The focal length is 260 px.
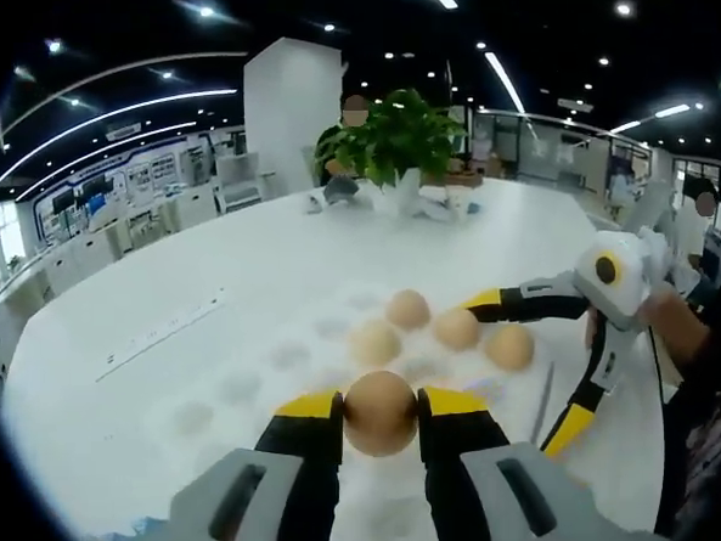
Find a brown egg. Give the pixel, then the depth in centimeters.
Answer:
(379, 412), 9.6 centimeters

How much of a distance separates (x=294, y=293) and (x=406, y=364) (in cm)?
21.3

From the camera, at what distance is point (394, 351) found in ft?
0.67

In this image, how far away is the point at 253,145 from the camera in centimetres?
319.6

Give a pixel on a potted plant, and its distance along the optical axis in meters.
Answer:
(394, 133), 0.530 meters

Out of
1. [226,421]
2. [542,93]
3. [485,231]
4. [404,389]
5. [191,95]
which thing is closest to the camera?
[404,389]

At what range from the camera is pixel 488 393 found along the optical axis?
0.16 metres

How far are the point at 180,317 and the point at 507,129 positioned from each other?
21.499 feet

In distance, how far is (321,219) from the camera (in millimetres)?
682

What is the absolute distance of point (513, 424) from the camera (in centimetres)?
12.9

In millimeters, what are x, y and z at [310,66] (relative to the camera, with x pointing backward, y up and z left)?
(-2582, 2701, 705)

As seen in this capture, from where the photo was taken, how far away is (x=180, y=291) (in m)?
0.38

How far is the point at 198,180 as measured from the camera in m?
2.56

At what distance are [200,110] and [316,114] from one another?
3.10m

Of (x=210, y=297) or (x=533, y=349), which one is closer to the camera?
(x=533, y=349)

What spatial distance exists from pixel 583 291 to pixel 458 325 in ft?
0.42

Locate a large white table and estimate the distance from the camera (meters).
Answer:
(181, 279), 0.420 meters

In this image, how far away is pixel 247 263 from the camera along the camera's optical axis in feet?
1.52

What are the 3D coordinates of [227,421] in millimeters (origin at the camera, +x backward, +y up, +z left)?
(-145, -108, 98)

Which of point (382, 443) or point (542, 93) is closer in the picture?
point (382, 443)
